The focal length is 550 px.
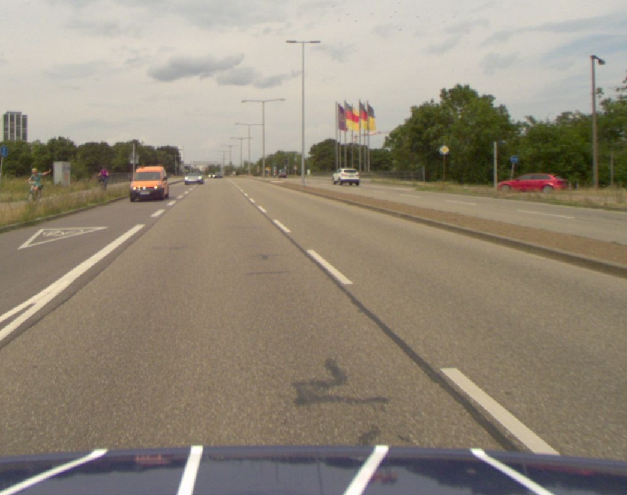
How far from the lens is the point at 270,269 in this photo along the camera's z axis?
9.30 metres

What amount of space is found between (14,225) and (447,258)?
11946mm

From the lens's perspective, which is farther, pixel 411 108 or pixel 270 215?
pixel 411 108

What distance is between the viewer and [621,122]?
5405cm

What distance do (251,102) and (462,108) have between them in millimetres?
25833

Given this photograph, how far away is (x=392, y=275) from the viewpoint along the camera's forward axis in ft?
29.4

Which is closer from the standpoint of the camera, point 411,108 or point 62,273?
point 62,273

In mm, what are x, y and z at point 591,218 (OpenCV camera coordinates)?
(8517, -1078, 19834)

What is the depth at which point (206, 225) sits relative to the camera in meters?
16.5

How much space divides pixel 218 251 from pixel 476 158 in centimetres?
4717

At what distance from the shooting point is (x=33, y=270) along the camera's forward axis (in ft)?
29.5

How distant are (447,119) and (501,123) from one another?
5.35 metres

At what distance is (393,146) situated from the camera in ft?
215

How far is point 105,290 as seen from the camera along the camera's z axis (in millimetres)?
7402

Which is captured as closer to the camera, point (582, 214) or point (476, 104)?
point (582, 214)

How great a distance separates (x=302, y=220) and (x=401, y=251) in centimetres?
655

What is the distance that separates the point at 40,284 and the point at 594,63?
3400 cm

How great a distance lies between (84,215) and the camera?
20.1m

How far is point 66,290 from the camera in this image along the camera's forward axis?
25.5 feet

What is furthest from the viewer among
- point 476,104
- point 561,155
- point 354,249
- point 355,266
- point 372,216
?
point 476,104

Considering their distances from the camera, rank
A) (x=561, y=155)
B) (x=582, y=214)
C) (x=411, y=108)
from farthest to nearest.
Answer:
(x=411, y=108) > (x=561, y=155) > (x=582, y=214)

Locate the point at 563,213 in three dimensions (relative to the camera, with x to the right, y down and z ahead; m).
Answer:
(8.38, -1.32, 21.55)

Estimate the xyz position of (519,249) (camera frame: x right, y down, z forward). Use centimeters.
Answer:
(346, -3, 1079)
